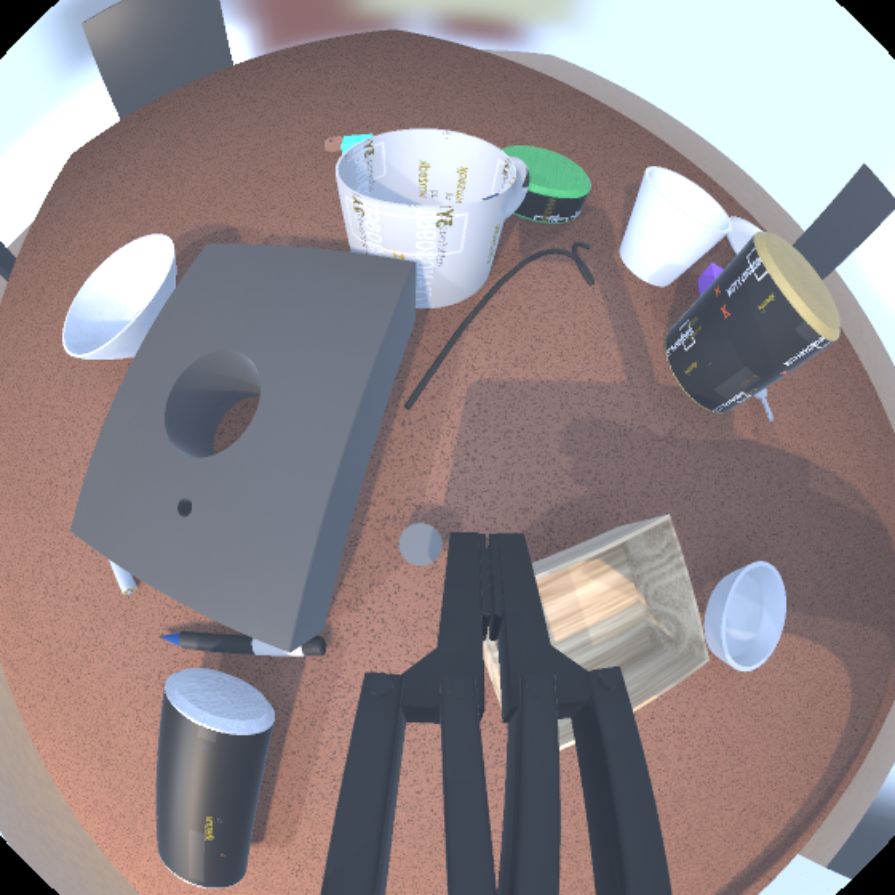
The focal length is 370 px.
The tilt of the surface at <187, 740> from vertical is 90°.
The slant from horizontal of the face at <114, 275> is 64°.
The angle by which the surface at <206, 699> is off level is 90°.
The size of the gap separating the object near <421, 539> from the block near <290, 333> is 26 mm.
